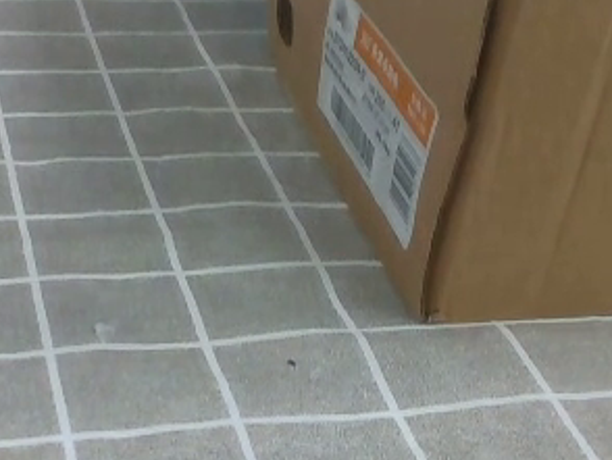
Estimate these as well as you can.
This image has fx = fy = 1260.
The depth of the surface at (300, 198) exceeds that of the surface at (585, 433) by 9.7 centimetres.
The surface at (9, 92) has a depth from the camera of 50.8 centimetres.
Comparing the surface at (55, 1) and the surface at (75, 304), the more distant object is the surface at (55, 1).
The range from the camera to the surface at (350, 365) is 38.1 centimetres.
The estimated depth of the surface at (425, 363) from the camera is 38.7 centimetres.
The actual distance between the surface at (75, 304) and the surface at (300, 198) is close to 10.9 centimetres.
The 3D distance between the surface at (425, 363) and the surface at (350, 365) comes to 2.3 centimetres.
